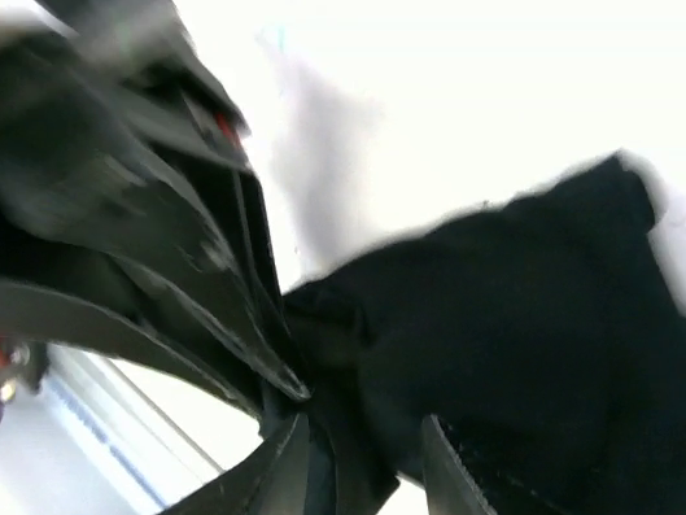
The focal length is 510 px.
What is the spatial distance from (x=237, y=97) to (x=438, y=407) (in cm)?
15.1

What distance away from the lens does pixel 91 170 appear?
104 millimetres

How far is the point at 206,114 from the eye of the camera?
0.148 m

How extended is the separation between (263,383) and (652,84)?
15.0 centimetres

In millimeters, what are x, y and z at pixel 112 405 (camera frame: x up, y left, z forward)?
(-115, 180, 403)

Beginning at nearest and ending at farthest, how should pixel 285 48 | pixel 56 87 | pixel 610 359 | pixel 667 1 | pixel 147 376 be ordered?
pixel 56 87, pixel 667 1, pixel 610 359, pixel 285 48, pixel 147 376

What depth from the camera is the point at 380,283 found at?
0.196 metres

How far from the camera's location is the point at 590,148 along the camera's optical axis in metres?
0.142

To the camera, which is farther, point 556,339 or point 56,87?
point 556,339

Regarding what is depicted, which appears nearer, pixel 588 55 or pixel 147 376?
pixel 588 55

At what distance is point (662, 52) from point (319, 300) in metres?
0.140

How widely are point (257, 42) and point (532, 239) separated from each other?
0.433 ft

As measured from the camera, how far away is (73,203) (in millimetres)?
110

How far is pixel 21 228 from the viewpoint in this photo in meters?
0.115

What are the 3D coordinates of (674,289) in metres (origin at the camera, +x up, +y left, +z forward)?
(-0.009, -0.096, 0.141)

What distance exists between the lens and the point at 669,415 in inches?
5.65

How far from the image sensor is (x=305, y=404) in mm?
186

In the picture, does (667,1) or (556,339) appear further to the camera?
(556,339)

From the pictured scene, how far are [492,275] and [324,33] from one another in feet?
0.345

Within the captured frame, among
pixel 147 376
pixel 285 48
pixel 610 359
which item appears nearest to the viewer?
pixel 610 359

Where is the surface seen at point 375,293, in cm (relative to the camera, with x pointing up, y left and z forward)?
(-1.4, -1.3, 19.7)

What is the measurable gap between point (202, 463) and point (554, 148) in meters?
0.299

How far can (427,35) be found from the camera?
0.161m
